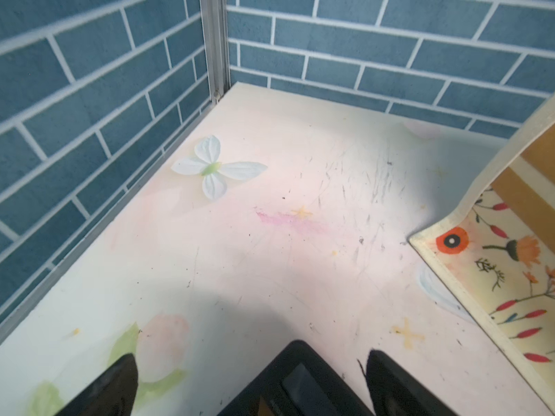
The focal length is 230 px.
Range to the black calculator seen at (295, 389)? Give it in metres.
0.128 metres.

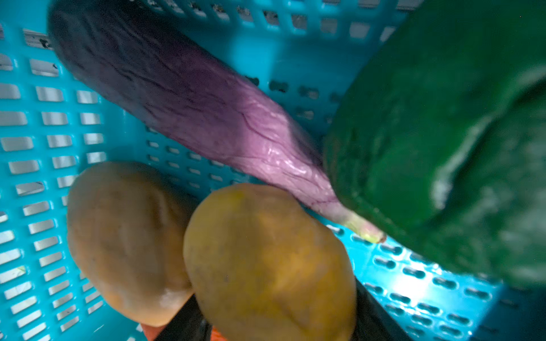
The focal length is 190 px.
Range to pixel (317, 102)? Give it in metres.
0.090 metres.

